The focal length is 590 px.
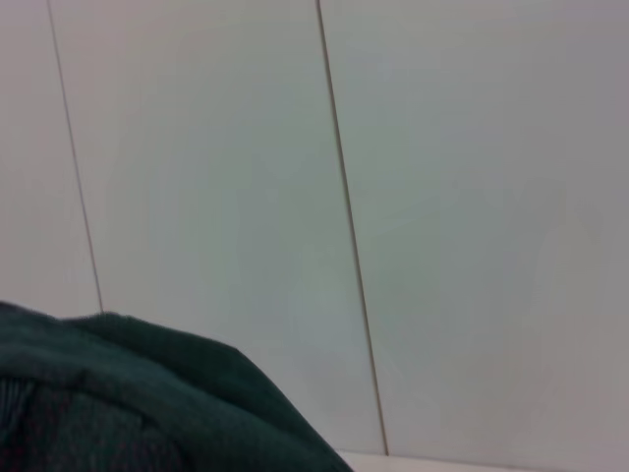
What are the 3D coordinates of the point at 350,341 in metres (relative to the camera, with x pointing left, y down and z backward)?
(-0.025, 0.088, -0.506)

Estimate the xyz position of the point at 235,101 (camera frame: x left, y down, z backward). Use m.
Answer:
(0.077, -0.122, -0.535)

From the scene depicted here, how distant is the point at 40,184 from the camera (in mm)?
719

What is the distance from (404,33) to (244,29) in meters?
0.154

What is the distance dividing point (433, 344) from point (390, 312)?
0.042 m

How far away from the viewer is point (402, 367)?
0.488 meters

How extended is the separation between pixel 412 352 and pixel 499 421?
0.082 metres

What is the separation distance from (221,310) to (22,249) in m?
0.337

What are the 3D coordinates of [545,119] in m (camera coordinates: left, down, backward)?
(-0.150, -0.079, -0.399)

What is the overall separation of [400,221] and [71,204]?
0.415 metres

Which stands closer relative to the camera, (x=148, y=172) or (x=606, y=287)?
(x=606, y=287)

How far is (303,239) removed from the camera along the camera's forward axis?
0.512 metres

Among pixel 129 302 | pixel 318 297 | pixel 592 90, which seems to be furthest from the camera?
pixel 129 302

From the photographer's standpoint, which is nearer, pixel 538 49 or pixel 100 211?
pixel 538 49

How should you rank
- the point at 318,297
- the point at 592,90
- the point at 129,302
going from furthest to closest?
the point at 129,302 → the point at 318,297 → the point at 592,90

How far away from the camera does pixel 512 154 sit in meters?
0.414

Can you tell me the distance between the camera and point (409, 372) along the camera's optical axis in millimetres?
486

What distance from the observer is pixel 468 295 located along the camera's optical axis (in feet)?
1.473

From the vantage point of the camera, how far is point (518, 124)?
16.09 inches

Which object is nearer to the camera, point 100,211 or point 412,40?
point 412,40

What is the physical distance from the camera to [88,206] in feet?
2.198

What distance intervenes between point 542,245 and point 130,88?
1.410ft

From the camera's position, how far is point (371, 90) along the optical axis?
46.0 centimetres
